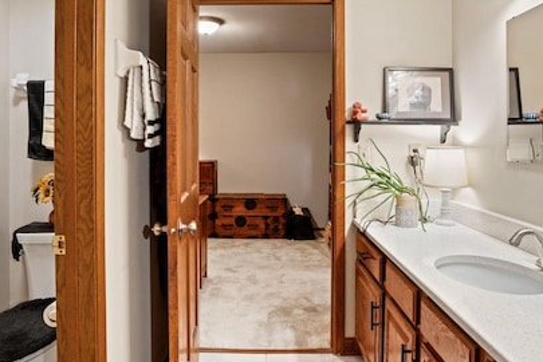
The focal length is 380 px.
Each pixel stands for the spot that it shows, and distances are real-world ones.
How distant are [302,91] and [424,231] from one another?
3.55m

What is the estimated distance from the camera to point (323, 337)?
8.39 ft

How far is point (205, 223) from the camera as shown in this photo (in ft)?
12.8

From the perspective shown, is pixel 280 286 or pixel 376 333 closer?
pixel 376 333

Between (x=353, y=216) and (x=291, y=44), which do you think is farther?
(x=291, y=44)

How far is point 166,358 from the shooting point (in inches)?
88.5

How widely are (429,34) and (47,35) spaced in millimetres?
2326

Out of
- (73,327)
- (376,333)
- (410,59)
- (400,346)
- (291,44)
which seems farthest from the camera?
(291,44)

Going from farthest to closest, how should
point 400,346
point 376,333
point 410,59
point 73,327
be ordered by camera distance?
point 410,59 > point 376,333 > point 400,346 > point 73,327

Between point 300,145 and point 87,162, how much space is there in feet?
13.7

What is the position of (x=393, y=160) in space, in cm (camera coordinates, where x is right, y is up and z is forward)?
(75, 14, 232)

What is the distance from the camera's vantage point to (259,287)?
3366 mm

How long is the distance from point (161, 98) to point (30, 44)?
1133 mm

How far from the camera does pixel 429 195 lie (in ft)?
7.63

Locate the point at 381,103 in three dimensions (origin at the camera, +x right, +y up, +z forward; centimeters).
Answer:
(67, 48, 227)

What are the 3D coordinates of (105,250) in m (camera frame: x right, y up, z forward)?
(-0.57, -0.23, 1.30)

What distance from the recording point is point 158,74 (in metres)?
1.67

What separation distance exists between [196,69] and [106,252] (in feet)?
3.85

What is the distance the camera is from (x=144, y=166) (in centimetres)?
180

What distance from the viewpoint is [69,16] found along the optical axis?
113cm

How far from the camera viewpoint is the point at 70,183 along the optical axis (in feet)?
3.89

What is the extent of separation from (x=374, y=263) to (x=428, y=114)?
98 cm

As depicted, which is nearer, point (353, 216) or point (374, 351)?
point (374, 351)
